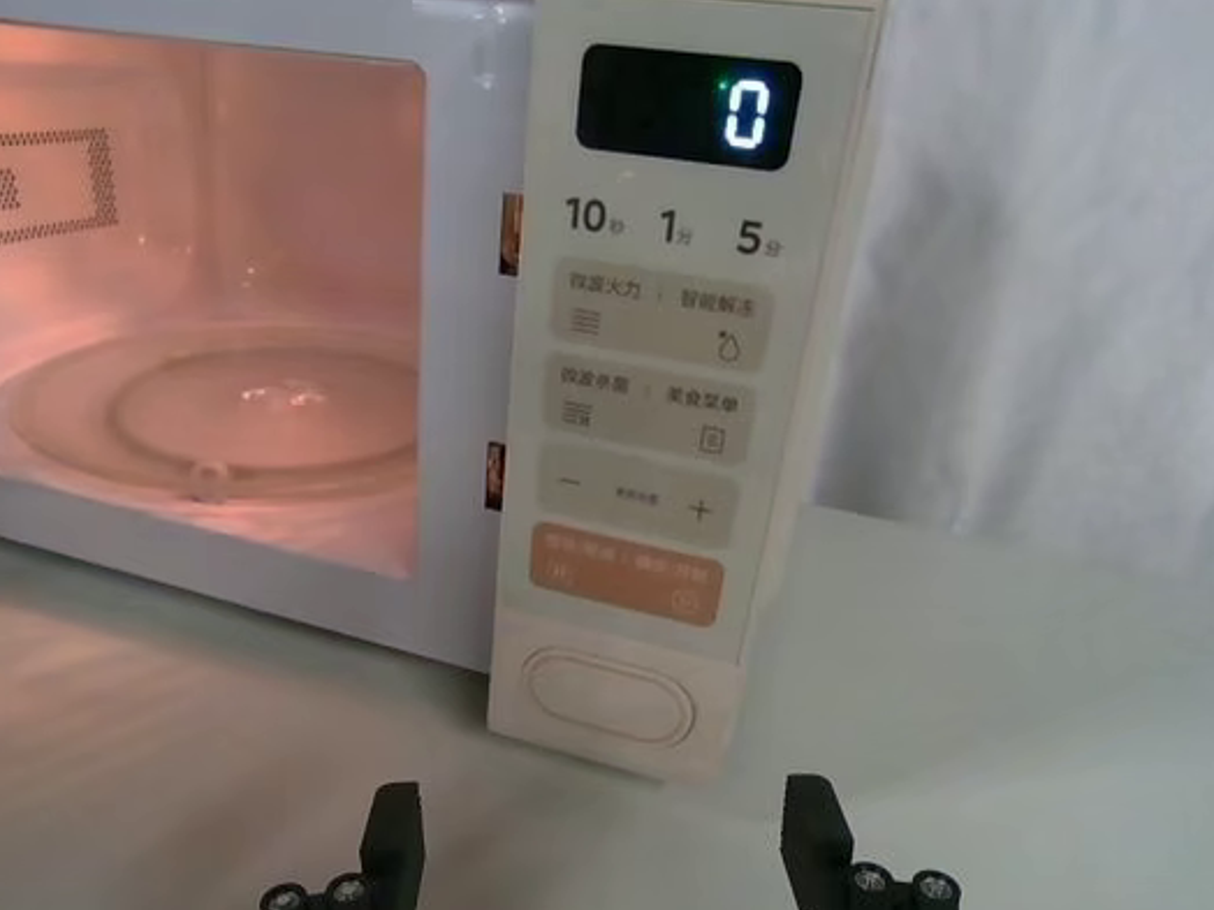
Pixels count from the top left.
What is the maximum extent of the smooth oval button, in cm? 5.6
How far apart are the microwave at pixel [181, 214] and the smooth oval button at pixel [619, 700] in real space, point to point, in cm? 44.3
